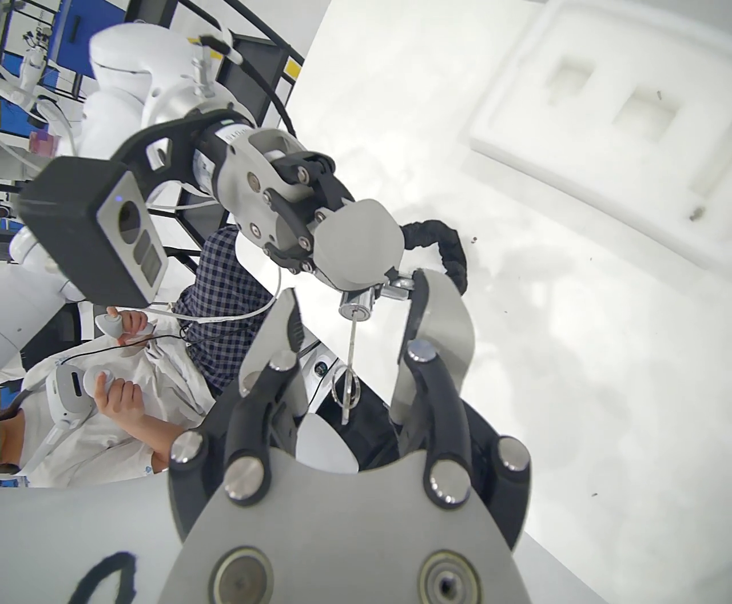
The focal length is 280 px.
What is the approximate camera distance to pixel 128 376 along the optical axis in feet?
2.237

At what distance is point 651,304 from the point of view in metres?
0.282

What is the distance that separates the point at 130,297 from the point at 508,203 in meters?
0.404

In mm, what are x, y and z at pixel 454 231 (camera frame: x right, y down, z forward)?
(134, -83, 374)

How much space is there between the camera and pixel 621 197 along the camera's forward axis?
27.0cm

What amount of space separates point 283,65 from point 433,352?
1.057 metres

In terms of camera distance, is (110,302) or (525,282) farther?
(525,282)

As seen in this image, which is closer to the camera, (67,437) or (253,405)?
(253,405)

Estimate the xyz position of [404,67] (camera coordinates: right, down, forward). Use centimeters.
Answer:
(7.5, -35.7, 41.8)

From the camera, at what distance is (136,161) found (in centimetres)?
14.6

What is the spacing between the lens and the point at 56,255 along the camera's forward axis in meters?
0.106

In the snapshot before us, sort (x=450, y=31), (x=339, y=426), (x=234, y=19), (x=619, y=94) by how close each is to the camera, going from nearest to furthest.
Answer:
(x=619, y=94)
(x=450, y=31)
(x=339, y=426)
(x=234, y=19)

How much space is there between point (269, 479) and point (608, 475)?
1.478ft

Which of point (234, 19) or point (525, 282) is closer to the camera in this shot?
point (525, 282)

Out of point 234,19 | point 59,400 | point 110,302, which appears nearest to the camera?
point 110,302

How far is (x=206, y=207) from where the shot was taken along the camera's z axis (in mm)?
1078

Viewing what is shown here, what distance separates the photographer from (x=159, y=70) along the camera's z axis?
174 mm

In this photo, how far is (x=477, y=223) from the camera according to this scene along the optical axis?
14.85 inches

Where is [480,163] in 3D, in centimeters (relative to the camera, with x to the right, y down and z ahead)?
(17.1, -17.8, 37.0)

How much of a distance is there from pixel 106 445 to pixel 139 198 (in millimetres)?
776

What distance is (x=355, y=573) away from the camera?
4.4 cm

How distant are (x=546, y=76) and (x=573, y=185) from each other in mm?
135
